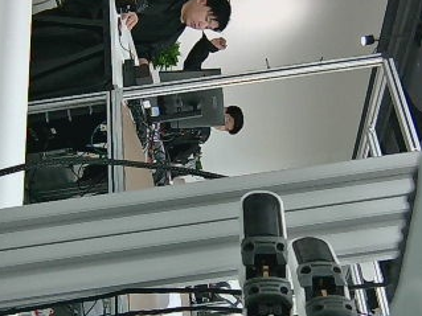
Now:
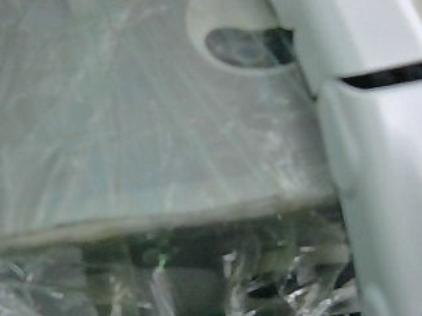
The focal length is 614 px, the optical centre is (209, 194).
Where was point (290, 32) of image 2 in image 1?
moved
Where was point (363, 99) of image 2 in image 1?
moved
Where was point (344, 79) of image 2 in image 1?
moved
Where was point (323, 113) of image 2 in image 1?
moved
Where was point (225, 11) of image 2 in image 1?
out of view
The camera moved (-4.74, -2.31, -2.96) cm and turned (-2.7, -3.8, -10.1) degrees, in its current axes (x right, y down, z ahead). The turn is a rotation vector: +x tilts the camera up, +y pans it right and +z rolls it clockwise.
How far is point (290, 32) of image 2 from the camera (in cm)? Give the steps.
In image 1: it moved, so can't triangulate
Depth ≈ 9.3 cm
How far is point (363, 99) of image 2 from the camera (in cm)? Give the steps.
In image 1: it moved, so can't triangulate
Depth ≈ 7.9 cm
